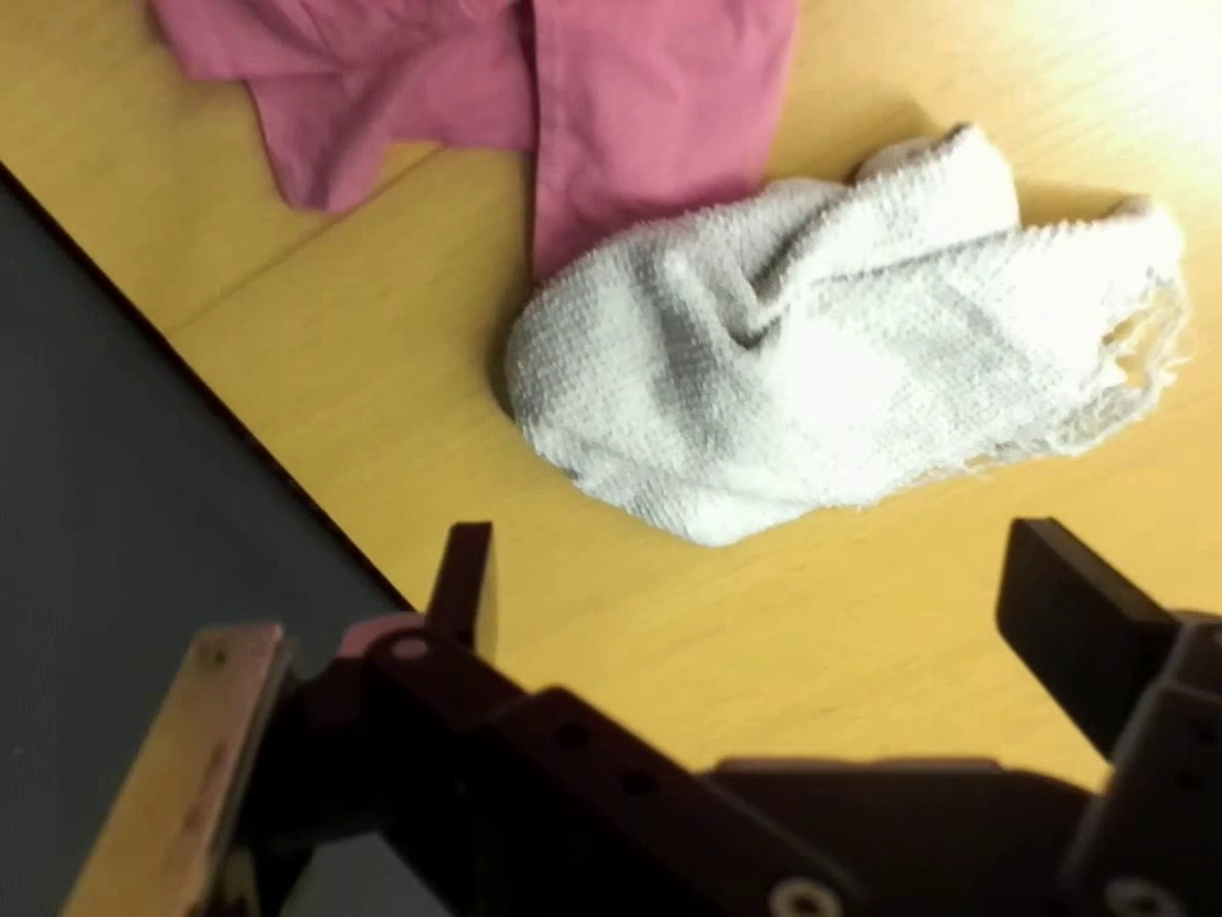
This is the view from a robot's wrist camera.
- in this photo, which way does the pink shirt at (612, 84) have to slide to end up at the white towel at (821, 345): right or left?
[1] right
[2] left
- 1
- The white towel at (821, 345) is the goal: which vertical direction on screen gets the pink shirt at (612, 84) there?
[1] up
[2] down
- 2
